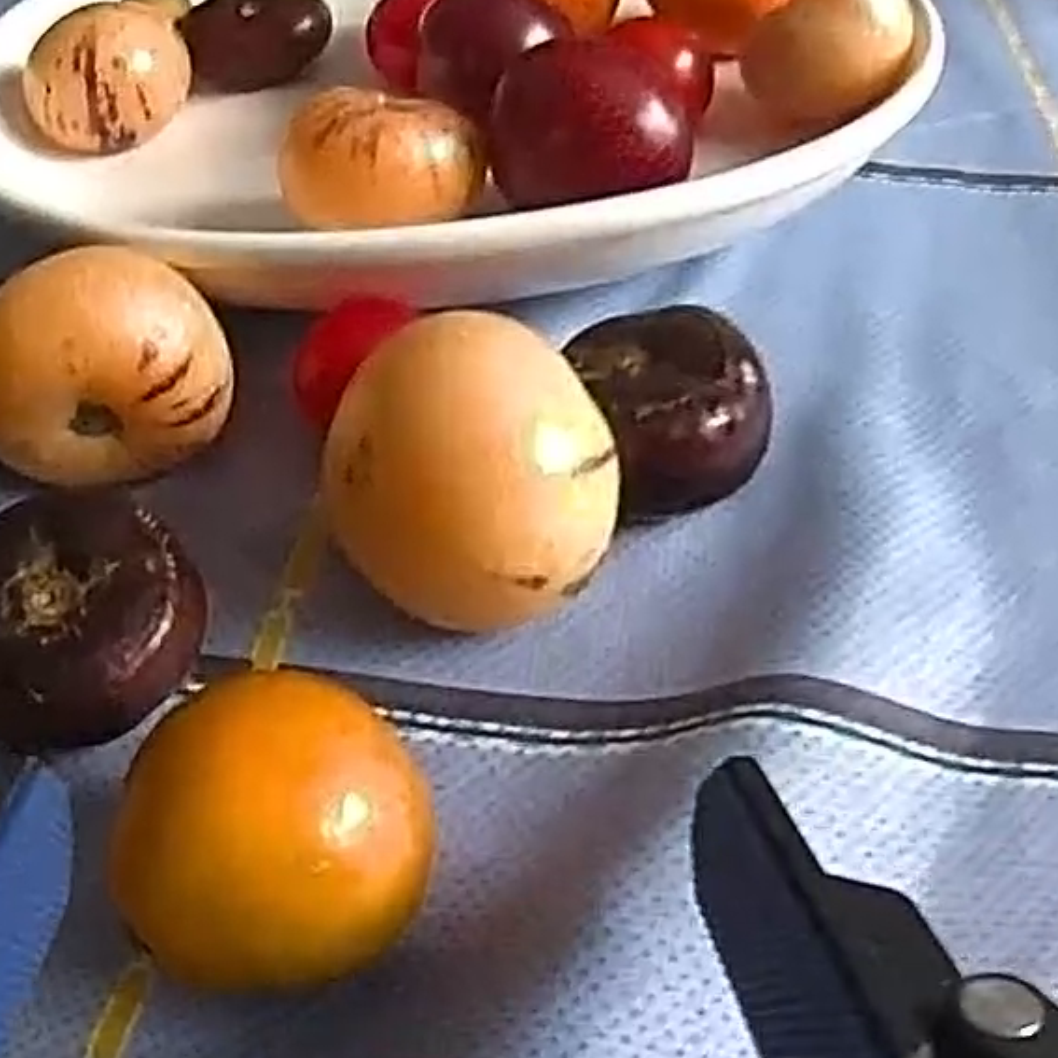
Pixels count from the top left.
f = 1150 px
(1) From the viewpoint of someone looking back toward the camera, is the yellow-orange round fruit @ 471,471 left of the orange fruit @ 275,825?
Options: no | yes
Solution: yes
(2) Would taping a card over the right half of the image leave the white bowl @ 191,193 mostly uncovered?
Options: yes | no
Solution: yes
